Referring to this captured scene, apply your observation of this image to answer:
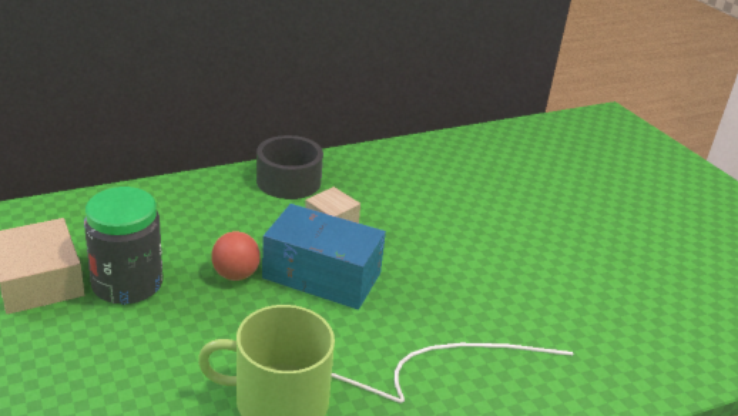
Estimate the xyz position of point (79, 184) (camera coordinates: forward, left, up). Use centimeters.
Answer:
(126.2, 46.4, 3.7)

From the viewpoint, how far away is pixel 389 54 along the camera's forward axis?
1.392 meters

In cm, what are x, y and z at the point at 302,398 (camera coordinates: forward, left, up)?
(74.6, 6.1, -17.3)

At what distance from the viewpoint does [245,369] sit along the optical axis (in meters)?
0.740

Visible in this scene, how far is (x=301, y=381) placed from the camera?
2.402 feet

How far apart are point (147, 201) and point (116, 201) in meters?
0.034

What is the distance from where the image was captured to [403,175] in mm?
1173

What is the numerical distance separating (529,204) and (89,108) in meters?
0.662

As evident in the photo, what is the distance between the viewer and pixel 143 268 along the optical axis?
2.851ft

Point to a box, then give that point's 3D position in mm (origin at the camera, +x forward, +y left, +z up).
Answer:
(36, 265), at (859, 363, -64)

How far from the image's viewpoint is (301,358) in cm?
82.9

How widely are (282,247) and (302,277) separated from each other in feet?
0.139

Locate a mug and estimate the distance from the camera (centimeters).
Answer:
[278,349], 82.6 centimeters

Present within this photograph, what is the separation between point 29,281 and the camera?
84.9 cm

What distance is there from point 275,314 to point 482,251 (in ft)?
1.114

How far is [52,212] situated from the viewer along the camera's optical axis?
1.019m
